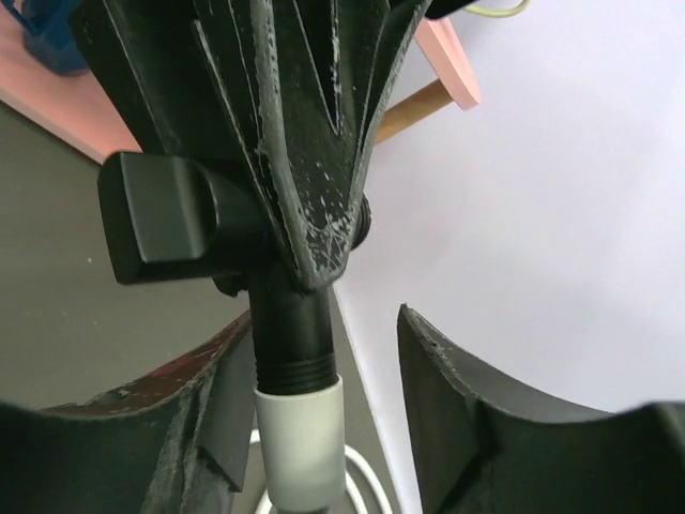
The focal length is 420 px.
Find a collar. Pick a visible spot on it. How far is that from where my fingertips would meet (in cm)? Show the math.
Where the fingertips would meet: at (331, 317), depth: about 14.9 cm
Collar: at (300, 439), depth: about 9.8 cm
Forward = object depth - fingertip depth = 9.8 - 14.9 = -5.1 cm
Right of the fingertips: about -0.6 cm
Down from the fingertips: about 2.2 cm
Distance = sqrt(forward^2 + right^2 + down^2) = sqrt((-5.1)^2 + (-0.6)^2 + 2.2^2) = 5.6 cm
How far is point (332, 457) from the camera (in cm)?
10.2
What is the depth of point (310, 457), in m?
0.10
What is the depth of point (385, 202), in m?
0.75
